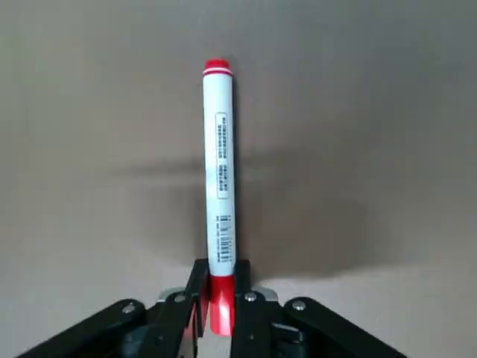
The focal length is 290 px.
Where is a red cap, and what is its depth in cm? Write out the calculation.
Location: (222, 298)
Edges: (222, 277), (222, 335)
Size in pixels = 335 - 277 = 58 px
Physical size ~ 2.8 cm
Depth = focal length * physical size / size in pixels = 290 * 2.8 / 58 = 14.0 cm
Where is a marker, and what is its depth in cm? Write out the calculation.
Location: (218, 74)
Edges: (217, 58), (222, 334)
Size in pixels = sqrt((222 - 217)**2 + (334 - 58)**2) = 276 px
Physical size ~ 13.5 cm
Depth = focal length * physical size / size in pixels = 290 * 13.5 / 276 = 14.2 cm
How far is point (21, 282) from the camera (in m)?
0.179
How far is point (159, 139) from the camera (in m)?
0.165
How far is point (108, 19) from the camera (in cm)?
17.3
